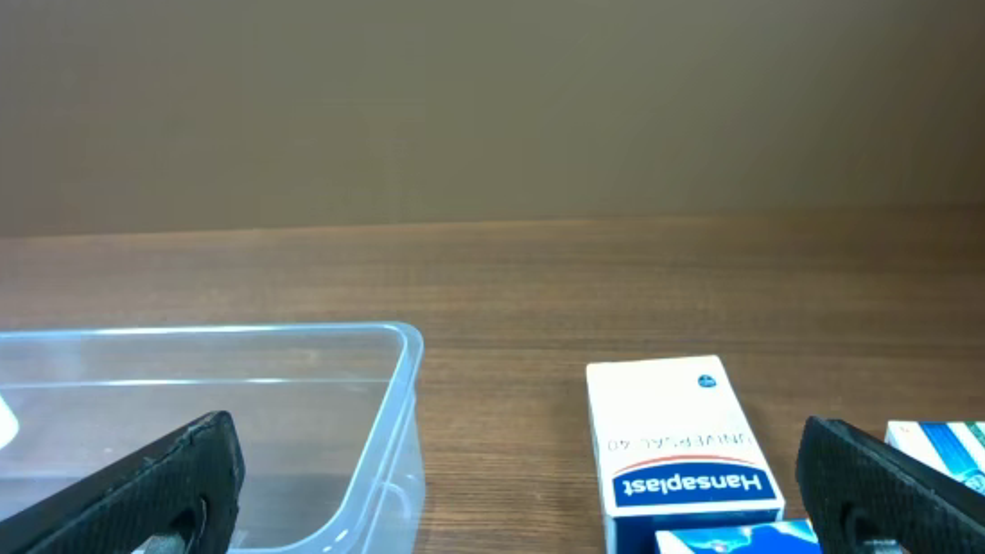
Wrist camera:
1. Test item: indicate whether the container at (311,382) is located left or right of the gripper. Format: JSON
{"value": "left"}
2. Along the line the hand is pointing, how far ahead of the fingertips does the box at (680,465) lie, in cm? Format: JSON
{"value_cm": 13.6}
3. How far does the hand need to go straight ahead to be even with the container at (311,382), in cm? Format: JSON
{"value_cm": 17.1}
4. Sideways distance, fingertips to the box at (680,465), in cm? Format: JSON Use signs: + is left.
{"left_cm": -7.0}
